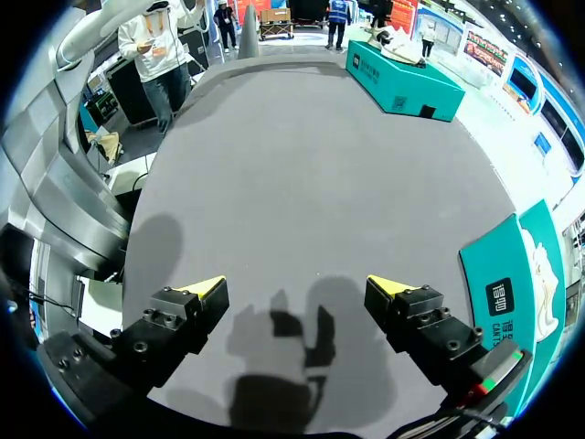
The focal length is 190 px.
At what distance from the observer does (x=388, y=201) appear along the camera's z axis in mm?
307

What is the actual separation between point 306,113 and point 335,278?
14.93 inches

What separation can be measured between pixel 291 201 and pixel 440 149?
0.412 m

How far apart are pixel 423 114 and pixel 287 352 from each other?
0.663m

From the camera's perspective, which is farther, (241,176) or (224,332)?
(241,176)

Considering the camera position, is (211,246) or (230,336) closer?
(230,336)

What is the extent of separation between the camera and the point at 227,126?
41.9cm

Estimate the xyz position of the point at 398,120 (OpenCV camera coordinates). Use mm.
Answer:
(275, -244, 434)

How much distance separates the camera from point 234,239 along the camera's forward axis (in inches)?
11.00

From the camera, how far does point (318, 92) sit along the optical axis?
497 millimetres

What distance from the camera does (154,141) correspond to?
5.378 ft

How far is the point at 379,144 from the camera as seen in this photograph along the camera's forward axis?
380 mm

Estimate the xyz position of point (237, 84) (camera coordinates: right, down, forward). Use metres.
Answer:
(-0.207, -0.438, 0.551)

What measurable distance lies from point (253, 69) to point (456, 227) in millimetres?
849

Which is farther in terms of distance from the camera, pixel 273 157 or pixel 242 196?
pixel 273 157

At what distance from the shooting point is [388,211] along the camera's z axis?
0.978ft

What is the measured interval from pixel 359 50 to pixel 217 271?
737mm

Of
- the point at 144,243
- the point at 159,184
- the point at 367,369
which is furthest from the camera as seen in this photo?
the point at 159,184

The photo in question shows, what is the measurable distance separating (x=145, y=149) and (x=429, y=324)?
240.8 cm

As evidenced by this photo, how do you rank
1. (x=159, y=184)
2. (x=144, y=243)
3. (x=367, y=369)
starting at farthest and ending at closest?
(x=159, y=184)
(x=144, y=243)
(x=367, y=369)

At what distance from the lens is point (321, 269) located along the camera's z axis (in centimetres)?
25.6

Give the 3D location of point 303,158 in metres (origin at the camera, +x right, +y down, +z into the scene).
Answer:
(0.012, -0.097, 0.357)

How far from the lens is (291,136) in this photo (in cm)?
39.0
